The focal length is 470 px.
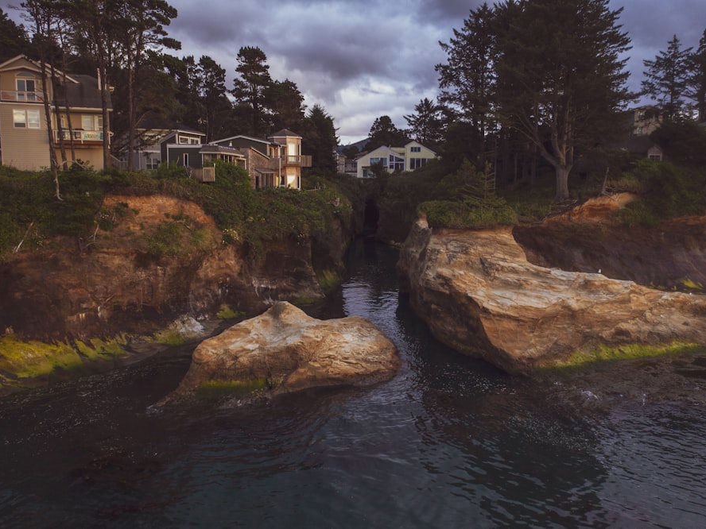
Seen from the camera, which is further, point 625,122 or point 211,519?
point 625,122

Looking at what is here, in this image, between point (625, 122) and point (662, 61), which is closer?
point (625, 122)

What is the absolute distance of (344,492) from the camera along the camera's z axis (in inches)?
561

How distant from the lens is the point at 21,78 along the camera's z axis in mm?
37872

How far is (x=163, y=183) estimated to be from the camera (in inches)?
1189

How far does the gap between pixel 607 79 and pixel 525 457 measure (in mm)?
30976

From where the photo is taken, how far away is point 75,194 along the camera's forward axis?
26626mm

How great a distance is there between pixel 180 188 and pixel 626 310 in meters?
27.5

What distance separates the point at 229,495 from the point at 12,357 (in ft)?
47.3

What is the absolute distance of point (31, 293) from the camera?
23.9 meters

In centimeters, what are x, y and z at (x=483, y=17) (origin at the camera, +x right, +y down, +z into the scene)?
(1314, -2477, 4628)

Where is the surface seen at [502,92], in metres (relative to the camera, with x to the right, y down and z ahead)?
(12.51, -14.43, 38.61)

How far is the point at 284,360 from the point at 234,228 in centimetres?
1437

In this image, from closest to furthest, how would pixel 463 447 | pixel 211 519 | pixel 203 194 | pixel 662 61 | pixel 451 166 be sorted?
pixel 211 519 < pixel 463 447 < pixel 203 194 < pixel 451 166 < pixel 662 61

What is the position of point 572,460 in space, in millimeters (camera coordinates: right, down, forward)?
(7287, 6516, 15225)

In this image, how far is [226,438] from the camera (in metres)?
17.2

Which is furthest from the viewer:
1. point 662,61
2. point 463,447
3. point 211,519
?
point 662,61

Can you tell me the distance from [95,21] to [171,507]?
29.4 m

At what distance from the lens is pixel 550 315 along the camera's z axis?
2291 cm

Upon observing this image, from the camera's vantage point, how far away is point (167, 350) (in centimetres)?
2576

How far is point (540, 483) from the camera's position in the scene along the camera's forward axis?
46.9ft

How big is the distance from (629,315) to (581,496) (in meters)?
13.2
